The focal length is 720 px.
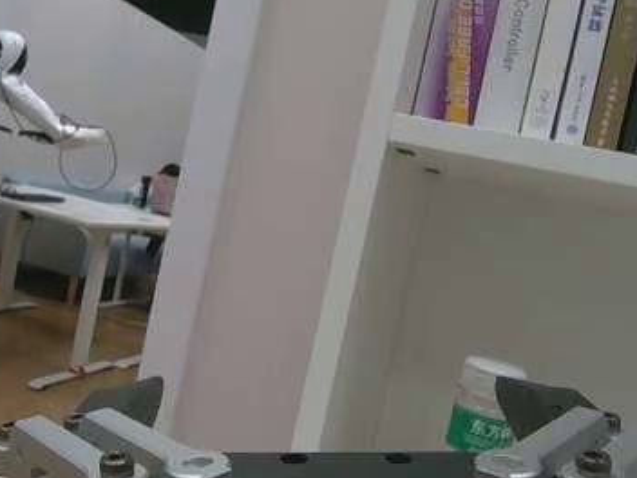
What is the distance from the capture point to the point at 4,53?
2.790 metres

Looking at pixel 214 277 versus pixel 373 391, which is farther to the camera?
pixel 214 277

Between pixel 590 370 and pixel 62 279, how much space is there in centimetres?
426.1

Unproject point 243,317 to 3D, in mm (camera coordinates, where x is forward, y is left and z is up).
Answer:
(738, 79, -81)

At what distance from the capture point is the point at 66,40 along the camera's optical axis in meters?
4.566

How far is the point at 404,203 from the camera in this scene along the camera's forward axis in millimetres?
553

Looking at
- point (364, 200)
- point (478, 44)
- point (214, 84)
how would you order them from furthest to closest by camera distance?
point (214, 84) → point (478, 44) → point (364, 200)

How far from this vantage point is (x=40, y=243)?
174.46 inches

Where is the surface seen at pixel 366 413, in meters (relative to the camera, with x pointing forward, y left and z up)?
(0.612, -0.040, -0.148)

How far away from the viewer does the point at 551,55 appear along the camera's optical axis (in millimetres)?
469

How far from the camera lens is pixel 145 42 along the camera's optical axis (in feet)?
17.394

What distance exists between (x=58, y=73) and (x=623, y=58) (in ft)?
15.064

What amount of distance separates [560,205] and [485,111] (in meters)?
0.196

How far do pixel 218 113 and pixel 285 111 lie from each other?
0.071 metres

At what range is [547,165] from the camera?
0.419m

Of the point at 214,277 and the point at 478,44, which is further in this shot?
the point at 214,277

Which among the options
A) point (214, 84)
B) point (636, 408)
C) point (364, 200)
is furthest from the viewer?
point (214, 84)

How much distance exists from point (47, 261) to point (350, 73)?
4113 millimetres

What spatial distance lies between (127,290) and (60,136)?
6.867 feet

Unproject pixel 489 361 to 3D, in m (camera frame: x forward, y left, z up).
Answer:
(0.467, -0.110, -0.079)

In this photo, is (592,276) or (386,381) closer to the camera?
(592,276)

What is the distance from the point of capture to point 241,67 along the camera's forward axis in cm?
72.6

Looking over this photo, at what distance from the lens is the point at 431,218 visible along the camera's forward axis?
0.674 meters
